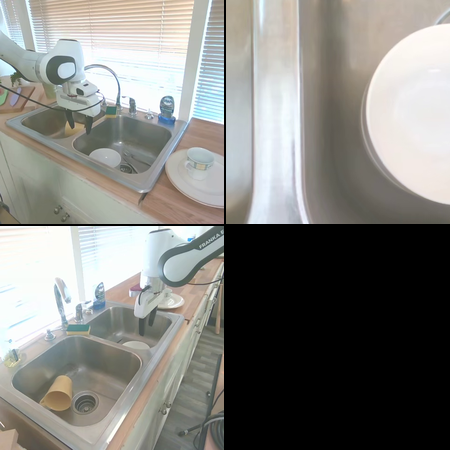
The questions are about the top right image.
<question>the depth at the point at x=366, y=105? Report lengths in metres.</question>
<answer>Around 0.313m</answer>
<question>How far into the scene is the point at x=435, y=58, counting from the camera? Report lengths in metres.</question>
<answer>Around 0.317m</answer>
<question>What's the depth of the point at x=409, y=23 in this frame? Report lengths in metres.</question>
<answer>Around 0.423m</answer>
